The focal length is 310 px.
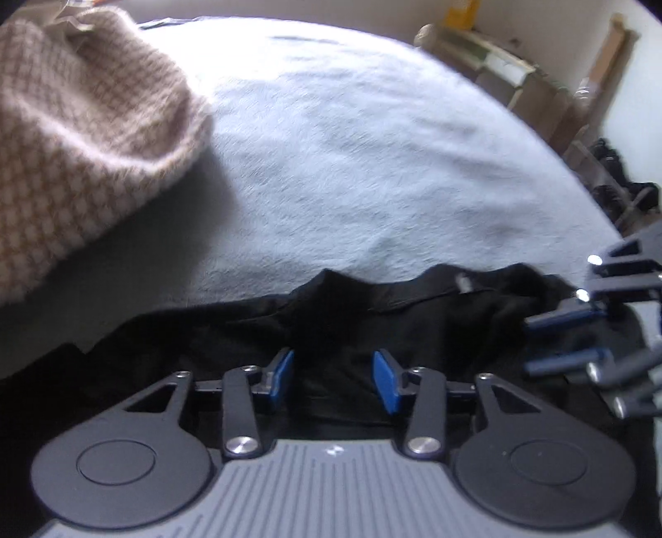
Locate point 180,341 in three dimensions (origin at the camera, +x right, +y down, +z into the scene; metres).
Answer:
(-0.076, 0.027, 0.139)

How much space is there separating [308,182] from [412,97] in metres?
0.376

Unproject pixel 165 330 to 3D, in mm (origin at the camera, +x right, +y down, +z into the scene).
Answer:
(-85, 22, 139)

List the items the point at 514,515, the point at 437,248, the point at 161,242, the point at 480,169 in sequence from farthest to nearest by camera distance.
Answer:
the point at 480,169, the point at 437,248, the point at 161,242, the point at 514,515

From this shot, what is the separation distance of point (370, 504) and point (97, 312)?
0.167 m

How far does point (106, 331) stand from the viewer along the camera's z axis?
0.131 meters

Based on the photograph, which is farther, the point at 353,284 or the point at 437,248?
the point at 437,248

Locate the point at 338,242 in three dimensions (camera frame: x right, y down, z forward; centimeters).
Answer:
(0.4, -3.0, 21.1)

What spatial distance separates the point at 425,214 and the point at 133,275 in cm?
23.6

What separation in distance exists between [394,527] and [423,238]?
22.7 cm

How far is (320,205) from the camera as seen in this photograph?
22.9 cm

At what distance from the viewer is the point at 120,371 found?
0.398ft

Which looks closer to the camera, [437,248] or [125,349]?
[125,349]

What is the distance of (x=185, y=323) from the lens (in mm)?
143

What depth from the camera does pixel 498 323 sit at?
180 millimetres

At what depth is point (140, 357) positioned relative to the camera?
129 millimetres

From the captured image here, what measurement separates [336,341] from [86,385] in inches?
5.41

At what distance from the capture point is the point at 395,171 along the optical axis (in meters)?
0.291

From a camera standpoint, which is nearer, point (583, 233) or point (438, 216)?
point (438, 216)

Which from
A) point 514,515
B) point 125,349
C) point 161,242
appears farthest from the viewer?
point 161,242

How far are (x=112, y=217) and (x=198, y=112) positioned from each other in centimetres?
10.3

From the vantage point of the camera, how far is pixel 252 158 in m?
0.242

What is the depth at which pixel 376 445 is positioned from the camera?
6.2cm
